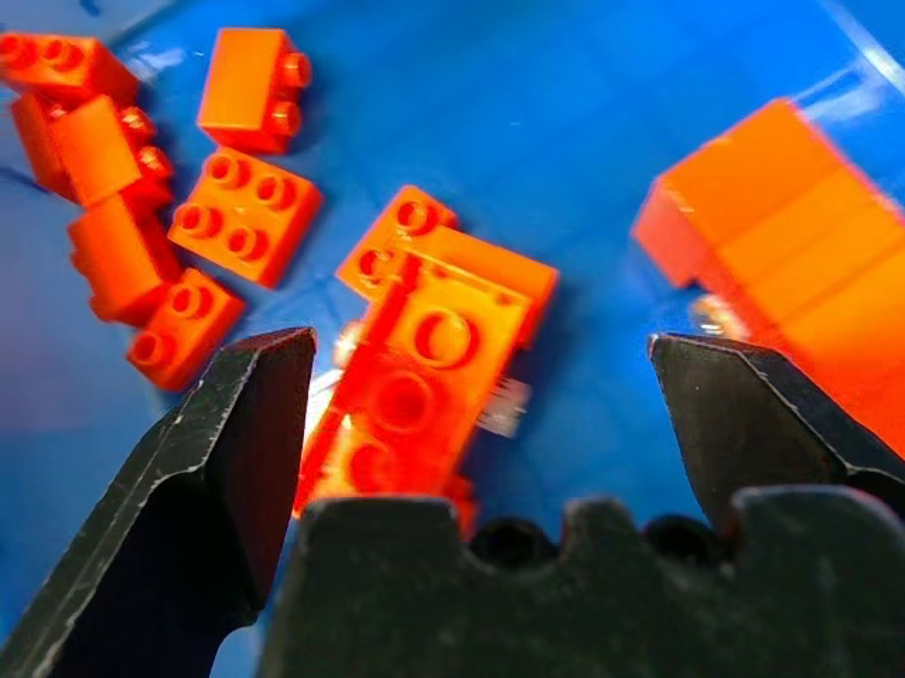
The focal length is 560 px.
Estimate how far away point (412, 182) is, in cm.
15.8
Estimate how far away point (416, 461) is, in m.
0.12
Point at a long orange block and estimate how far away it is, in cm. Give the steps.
Pixel: (123, 254)
Edge pixels: (97, 205), (149, 316)
Size in pixels = sqrt((149 - 97)^2 + (316 - 205)^2) = 123 px
Physical size: about 3.4 cm
Depth = focal length * physical size / size in pixels = 560 * 3.4 / 123 = 15.5 cm
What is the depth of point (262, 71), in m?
0.15
